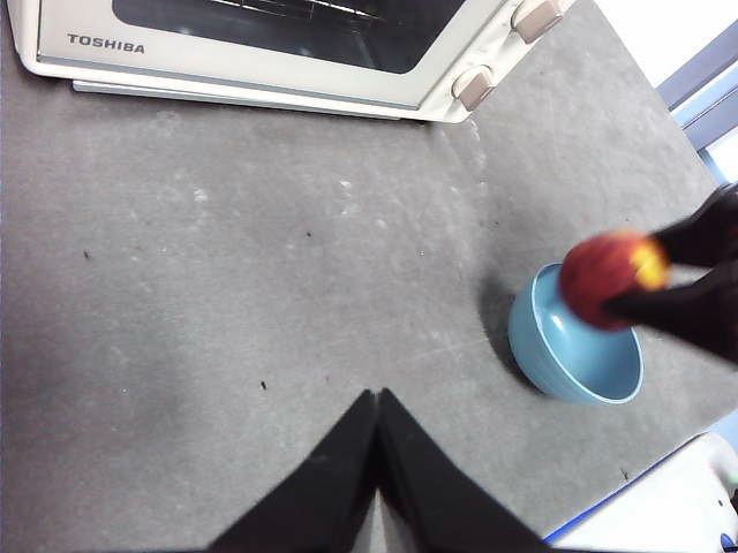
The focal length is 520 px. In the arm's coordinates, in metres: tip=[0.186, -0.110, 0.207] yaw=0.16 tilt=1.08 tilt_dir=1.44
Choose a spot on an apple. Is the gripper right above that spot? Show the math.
Apple: at (614, 264)
Where the gripper would land: (194, 549)
Offset right in the image ≈ 0.200 m
Offset up in the image ≈ 0.159 m
Image right, in the arm's axes = (cos(yaw), sin(yaw)) = (cos(0.16), sin(0.16)) = (0.987, 0.159)
Image up, in the arm's axes = (-sin(yaw), cos(yaw)) = (-0.159, 0.987)
Move = offset right × image right + offset up × image up = 0.200 × (0.987, 0.159) + 0.159 × (-0.159, 0.987) = (0.172, 0.189) m
Goal = tip + move = (0.186, -0.110) + (0.172, 0.189) = (0.358, 0.079) m
Distance to move = √(0.172² + 0.189²) = 0.256 m
Lined up (within 0.02 m)? 0.256 ≥ 0.02, so no
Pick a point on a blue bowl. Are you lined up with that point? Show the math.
Blue bowl: at (580, 363)
Where the gripper would land: (194, 549)
Offset right in the image ≈ 0.299 m
Offset up in the image ≈ 0.172 m
Image right, in the arm's axes = (cos(yaw), sin(yaw)) = (cos(0.16), sin(0.16)) = (0.987, 0.159)
Image up, in the arm's axes = (-sin(yaw), cos(yaw)) = (-0.159, 0.987)
Move = offset right × image right + offset up × image up = 0.299 × (0.987, 0.159) + 0.172 × (-0.159, 0.987) = (0.268, 0.217) m
Goal = tip + move = (0.186, -0.110) + (0.268, 0.217) = (0.454, 0.107) m
Distance to move = √(0.268² + 0.217²) = 0.345 m
Lined up (within 0.02 m)? 0.345 ≥ 0.02, so no
